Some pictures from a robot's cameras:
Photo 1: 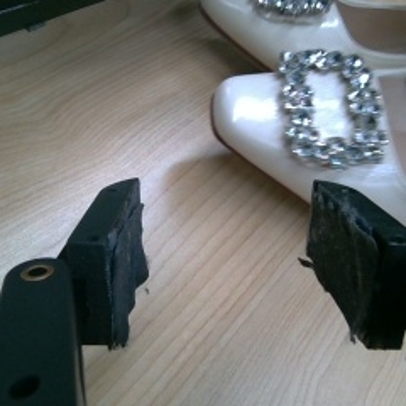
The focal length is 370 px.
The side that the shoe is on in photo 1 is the right.
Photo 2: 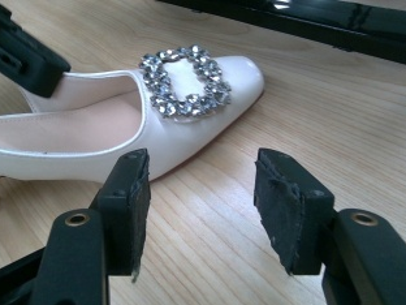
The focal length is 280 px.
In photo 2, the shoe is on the left.
